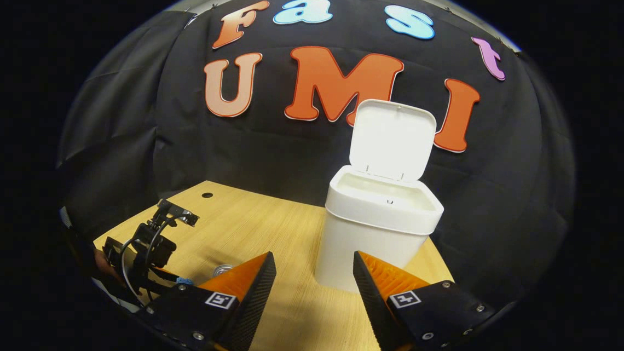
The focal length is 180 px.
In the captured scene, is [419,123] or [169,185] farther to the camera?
[169,185]

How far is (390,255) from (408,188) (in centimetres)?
19.5

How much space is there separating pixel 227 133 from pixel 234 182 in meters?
0.271

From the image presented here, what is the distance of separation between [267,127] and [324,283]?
1.843 feet

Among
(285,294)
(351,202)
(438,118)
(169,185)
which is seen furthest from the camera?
(169,185)

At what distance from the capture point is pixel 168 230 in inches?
15.76

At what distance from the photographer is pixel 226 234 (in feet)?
1.522

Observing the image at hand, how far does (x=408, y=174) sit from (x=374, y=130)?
138 mm

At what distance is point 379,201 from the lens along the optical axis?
21.8 cm

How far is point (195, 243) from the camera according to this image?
1.275ft

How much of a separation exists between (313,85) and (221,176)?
2.067 feet

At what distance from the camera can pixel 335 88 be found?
462mm

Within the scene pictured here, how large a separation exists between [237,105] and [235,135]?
0.140 metres

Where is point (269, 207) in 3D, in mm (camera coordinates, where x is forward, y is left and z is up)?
(664, 165, -142)

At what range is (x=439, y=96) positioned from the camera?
15.13 inches

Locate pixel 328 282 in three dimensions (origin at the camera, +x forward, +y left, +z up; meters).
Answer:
(0.306, -0.034, -0.255)

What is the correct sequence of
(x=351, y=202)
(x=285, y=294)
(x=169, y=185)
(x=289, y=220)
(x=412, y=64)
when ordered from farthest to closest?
(x=169, y=185) → (x=289, y=220) → (x=412, y=64) → (x=285, y=294) → (x=351, y=202)

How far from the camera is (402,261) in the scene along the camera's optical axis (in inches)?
9.09

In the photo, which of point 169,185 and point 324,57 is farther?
point 169,185

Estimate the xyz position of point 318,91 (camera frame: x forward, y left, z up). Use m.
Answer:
(0.477, -0.020, 0.288)

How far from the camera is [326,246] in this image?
10.93 inches

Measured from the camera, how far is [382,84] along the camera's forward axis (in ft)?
1.375

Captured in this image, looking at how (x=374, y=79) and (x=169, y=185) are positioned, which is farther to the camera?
(x=169, y=185)
